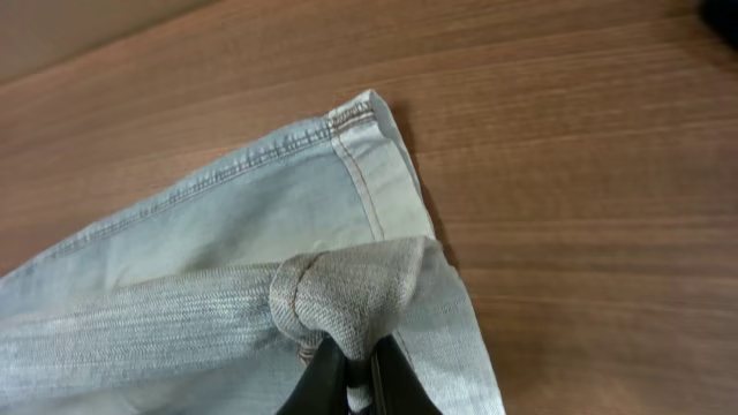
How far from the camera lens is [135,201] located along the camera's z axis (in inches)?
12.27

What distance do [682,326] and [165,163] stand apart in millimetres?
345

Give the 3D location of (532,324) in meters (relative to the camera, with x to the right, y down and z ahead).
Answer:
(0.079, 0.056, 0.177)

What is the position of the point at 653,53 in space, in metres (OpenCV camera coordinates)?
(0.141, -0.075, 0.181)

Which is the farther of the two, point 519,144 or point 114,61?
point 114,61

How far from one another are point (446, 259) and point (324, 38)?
179 mm

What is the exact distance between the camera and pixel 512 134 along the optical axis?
0.656 ft

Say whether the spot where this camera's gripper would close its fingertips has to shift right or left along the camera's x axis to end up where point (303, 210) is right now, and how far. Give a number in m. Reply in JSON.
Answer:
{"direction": "left", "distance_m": 0.039}

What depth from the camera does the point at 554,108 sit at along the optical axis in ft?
0.637

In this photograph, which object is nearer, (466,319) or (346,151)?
(466,319)

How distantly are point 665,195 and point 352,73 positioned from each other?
0.187 m

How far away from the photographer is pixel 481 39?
0.218m

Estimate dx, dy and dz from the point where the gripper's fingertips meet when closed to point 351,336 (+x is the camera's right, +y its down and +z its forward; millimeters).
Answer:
(-3, -5, -9)

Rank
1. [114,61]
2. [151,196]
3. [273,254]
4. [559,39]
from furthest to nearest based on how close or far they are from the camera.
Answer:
[114,61], [151,196], [273,254], [559,39]

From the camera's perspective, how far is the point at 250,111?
0.919ft

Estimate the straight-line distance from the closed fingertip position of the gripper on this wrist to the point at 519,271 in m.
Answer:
0.118

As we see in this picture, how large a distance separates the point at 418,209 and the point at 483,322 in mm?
67

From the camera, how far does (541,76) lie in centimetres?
20.0

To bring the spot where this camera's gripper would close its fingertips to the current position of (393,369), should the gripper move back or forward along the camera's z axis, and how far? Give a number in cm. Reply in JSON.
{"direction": "back", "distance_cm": 2.7}

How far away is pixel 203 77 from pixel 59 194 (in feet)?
0.642

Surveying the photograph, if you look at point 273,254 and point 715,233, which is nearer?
point 715,233

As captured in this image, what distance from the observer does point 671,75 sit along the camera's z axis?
0.176m

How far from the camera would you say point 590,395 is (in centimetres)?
16.2

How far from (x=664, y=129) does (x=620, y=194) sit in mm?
36

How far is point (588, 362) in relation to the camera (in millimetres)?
165

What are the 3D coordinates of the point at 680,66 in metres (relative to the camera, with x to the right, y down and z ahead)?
(0.149, -0.066, 0.175)

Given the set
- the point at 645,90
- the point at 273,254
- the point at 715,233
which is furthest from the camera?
the point at 273,254
